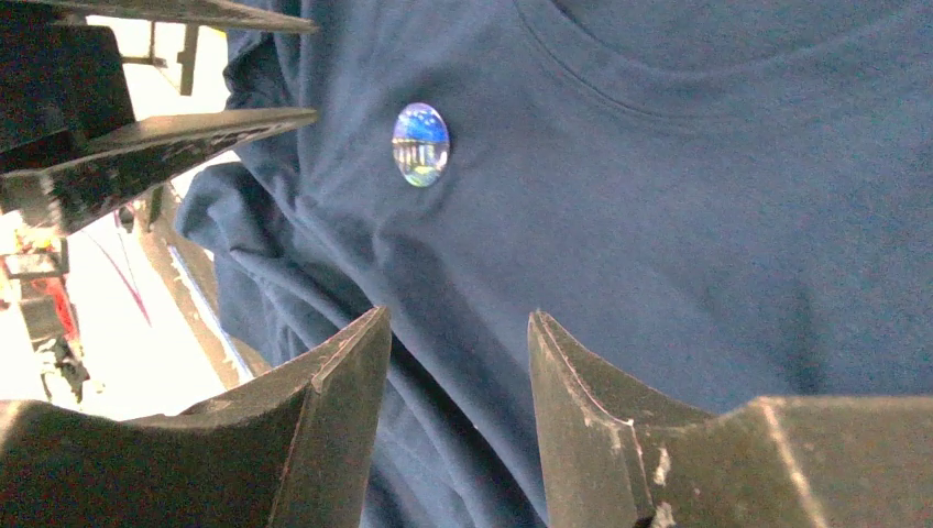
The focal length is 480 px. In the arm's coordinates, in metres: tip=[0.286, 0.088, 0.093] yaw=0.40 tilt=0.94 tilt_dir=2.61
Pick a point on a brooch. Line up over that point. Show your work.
Brooch: pixel (420, 145)
Where the gripper would land: (578, 280)
Gap right in the image ≈ -0.091 m
Gap up in the image ≈ 0.062 m
Image right, in the arm's axes = (cos(yaw), sin(yaw)) = (cos(0.40), sin(0.40)) = (0.921, 0.389)
Image up, in the arm's axes = (-sin(yaw), cos(yaw)) = (-0.389, 0.921)
Move = gap right × image right + gap up × image up = -0.091 × (0.921, 0.389) + 0.062 × (-0.389, 0.921) = (-0.108, 0.022) m
New position = tip + move = (0.286, 0.088) + (-0.108, 0.022) = (0.178, 0.110) m
Length of the move = √((-0.108)² + 0.022²) = 0.110 m
Lined up before moving (within 0.02 m)? 0.110 ≥ 0.02, so no
